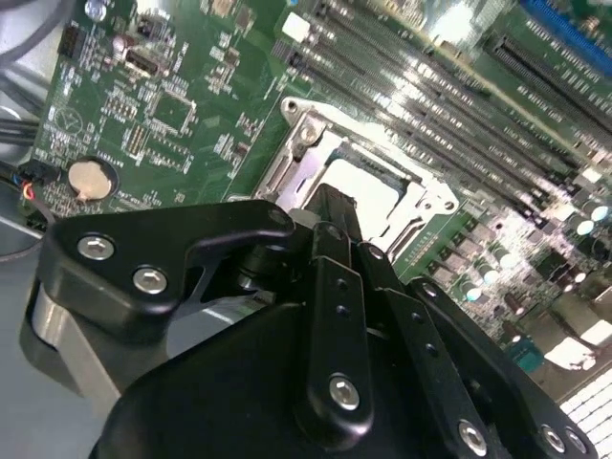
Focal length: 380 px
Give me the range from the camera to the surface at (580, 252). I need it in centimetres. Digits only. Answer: 21.2
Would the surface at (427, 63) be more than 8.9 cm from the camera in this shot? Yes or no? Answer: Yes.
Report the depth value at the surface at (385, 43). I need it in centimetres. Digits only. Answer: 15.9
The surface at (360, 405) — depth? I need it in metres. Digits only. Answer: 0.062
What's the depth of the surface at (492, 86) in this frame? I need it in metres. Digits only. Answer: 0.170
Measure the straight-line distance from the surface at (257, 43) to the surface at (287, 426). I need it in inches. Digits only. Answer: 5.9
